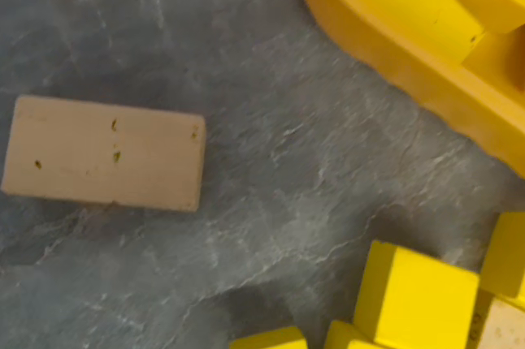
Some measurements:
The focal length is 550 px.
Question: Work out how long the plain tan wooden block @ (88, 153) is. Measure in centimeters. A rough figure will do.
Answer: ~6 centimeters

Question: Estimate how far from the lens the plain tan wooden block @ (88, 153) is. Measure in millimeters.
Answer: ~173 millimeters

